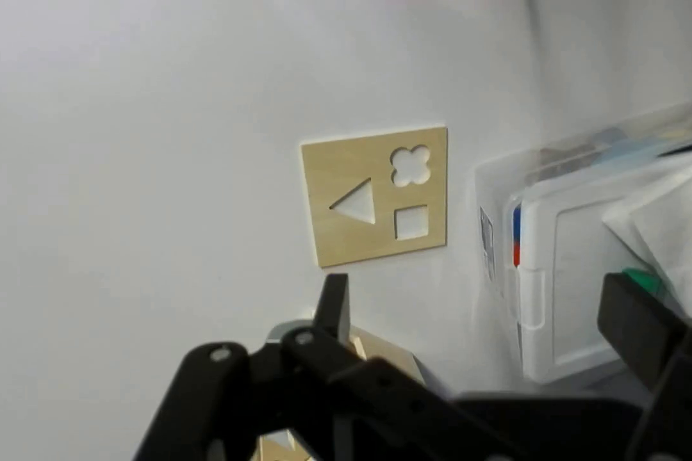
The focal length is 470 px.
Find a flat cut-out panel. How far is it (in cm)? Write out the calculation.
Position in the image: (382, 199)
Edges: (308, 206), (446, 188)
Apparent size = sqrt((446 - 308)**2 + (206 - 188)**2) = 139 px
Actual size ~ 13.3 cm
Depth = focal length * actual size / apparent size = 470 * 13.3 / 139 = 45.0 cm
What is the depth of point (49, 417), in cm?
46.2
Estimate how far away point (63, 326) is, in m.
0.42
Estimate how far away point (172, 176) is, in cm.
38.2
